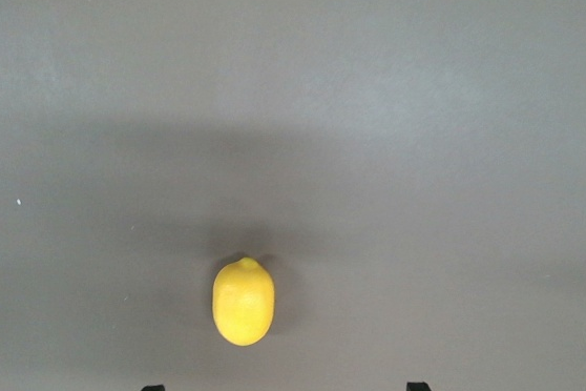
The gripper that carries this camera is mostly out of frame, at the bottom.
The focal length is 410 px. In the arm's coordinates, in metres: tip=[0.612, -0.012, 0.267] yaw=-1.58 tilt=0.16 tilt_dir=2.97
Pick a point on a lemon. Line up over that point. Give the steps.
Lemon: at (244, 285)
Where the gripper would land: (307, 229)
Error right in the image ≈ -0.061 m
Error up in the image ≈ -0.045 m
Image right, in the arm's axes = (cos(yaw), sin(yaw)) = (cos(-1.58), sin(-1.58)) = (-0.009, -1.000)
Image up, in the arm's axes = (-sin(yaw), cos(yaw)) = (1.000, -0.009)
Move = error right * image right + error up * image up = -0.061 * (-0.009, -1.000) + (-0.045) * (1.000, -0.009) = (-0.044, 0.061) m
Target = tip + move = (0.612, -0.012) + (-0.044, 0.061) = (0.568, 0.049) m
Length of the move = sqrt((-0.044)^2 + 0.061^2) = 0.075 m
Already lined up (within 0.02 m)? 0.075 >= 0.02, so no
